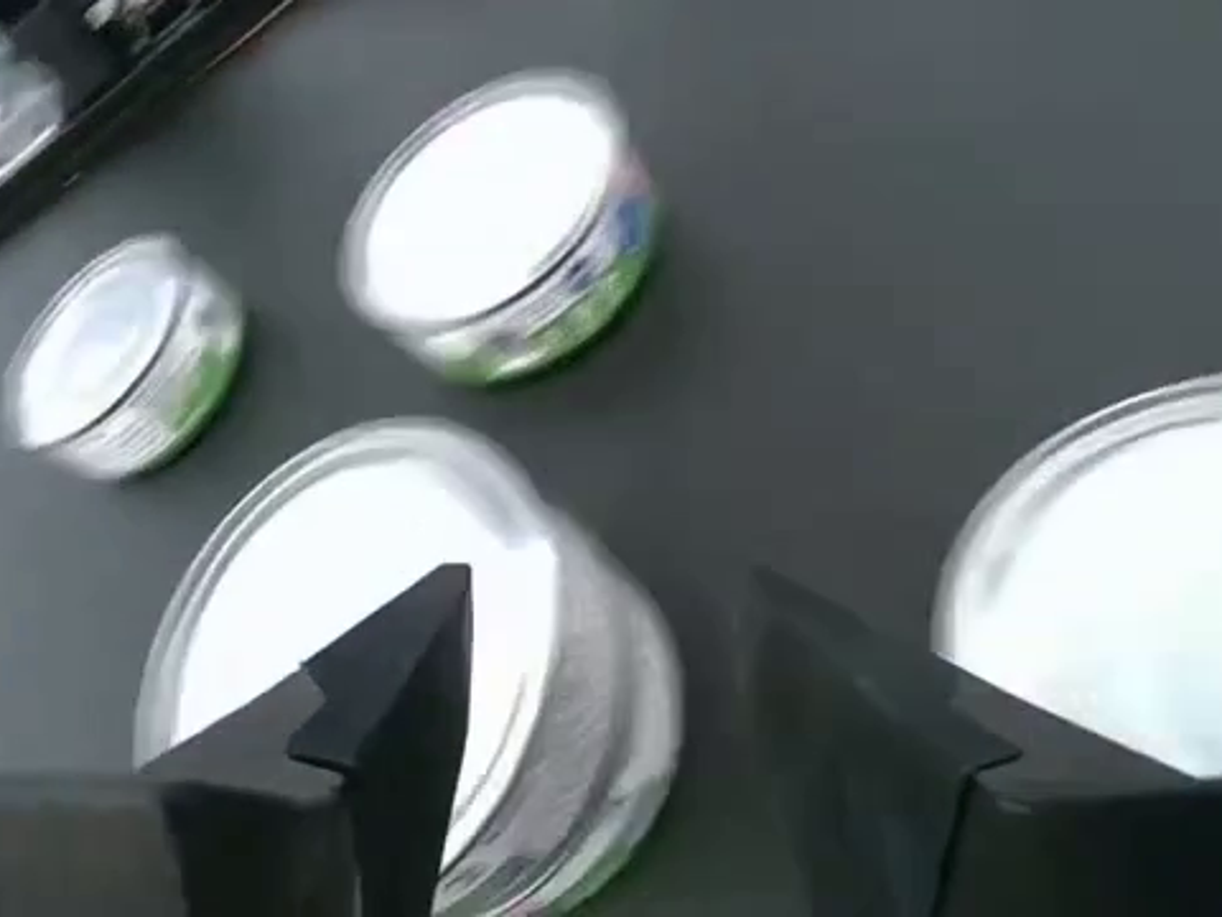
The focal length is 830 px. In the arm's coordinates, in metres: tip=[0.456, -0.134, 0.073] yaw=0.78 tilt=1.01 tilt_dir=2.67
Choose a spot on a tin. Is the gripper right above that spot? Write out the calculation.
Tin: pixel (502, 227)
Spot straight below the gripper: (746, 740)
Gap right in the picture: about -0.035 m
Gap up in the picture: about 0.124 m
Picture right, in the arm's axes = (cos(yaw), sin(yaw)) = (cos(0.78), sin(0.78)) = (0.711, 0.703)
Picture up, in the arm's axes = (-sin(yaw), cos(yaw)) = (-0.703, 0.711)
Move = gap right * picture right + gap up * picture up = -0.035 * (0.711, 0.703) + 0.124 * (-0.703, 0.711) = (-0.112, 0.064) m
Goal = tip + move = (0.456, -0.134) + (-0.112, 0.064) = (0.344, -0.070) m
Length of the move = sqrt((-0.112)^2 + 0.064^2) = 0.129 m
Lined up (within 0.02 m)? 0.129 >= 0.02, so no
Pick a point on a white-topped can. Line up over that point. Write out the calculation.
White-topped can: pixel (123, 368)
Spot straight below the gripper: (746, 740)
Gap right in the picture: about -0.178 m
Gap up in the picture: about 0.133 m
Picture right, in the arm's axes = (cos(yaw), sin(yaw)) = (cos(0.78), sin(0.78)) = (0.711, 0.703)
Picture up, in the arm's axes = (-sin(yaw), cos(yaw)) = (-0.703, 0.711)
Move = gap right * picture right + gap up * picture up = -0.178 * (0.711, 0.703) + 0.133 * (-0.703, 0.711) = (-0.220, -0.031) m
Goal = tip + move = (0.456, -0.134) + (-0.220, -0.031) = (0.236, -0.165) m
Length of the move = sqrt((-0.220)^2 + (-0.031)^2) = 0.222 m
Lined up already (within 0.02 m)? 0.222 >= 0.02, so no
